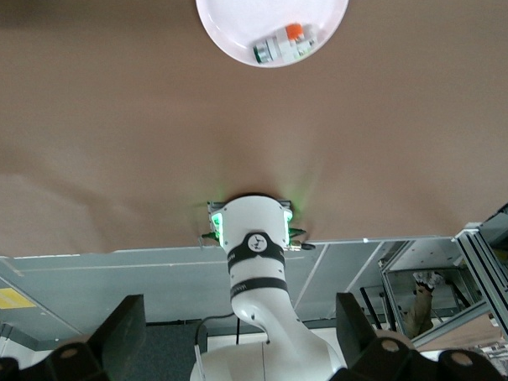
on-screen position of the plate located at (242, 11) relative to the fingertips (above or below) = above
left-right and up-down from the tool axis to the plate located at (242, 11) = left: 12 millimetres, up: 244 millimetres
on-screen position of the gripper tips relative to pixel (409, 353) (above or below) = above
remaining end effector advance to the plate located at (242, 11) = 275 millimetres
